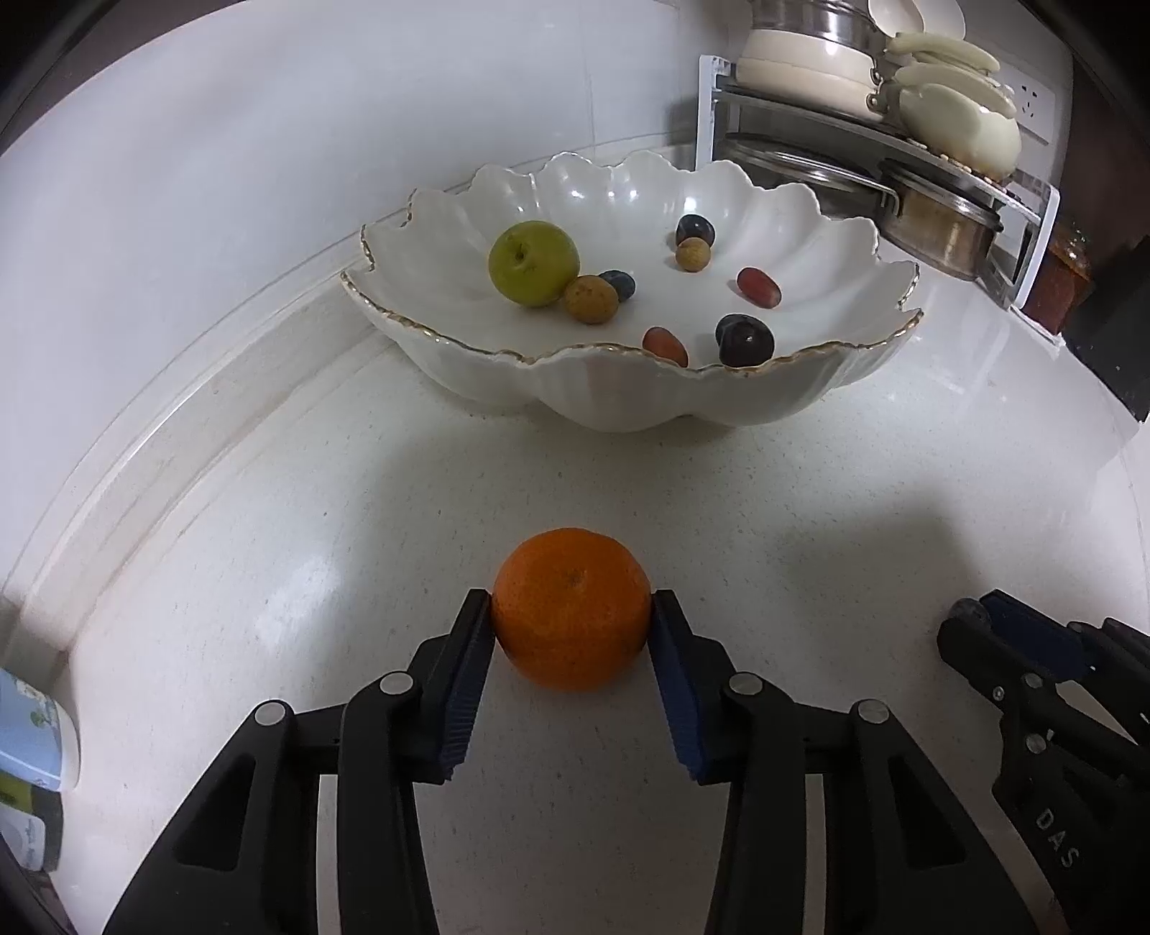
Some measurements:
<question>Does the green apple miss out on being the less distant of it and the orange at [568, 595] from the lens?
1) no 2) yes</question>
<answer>2) yes</answer>
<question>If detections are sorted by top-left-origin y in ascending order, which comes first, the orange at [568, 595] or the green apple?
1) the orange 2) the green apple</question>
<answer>2) the green apple</answer>
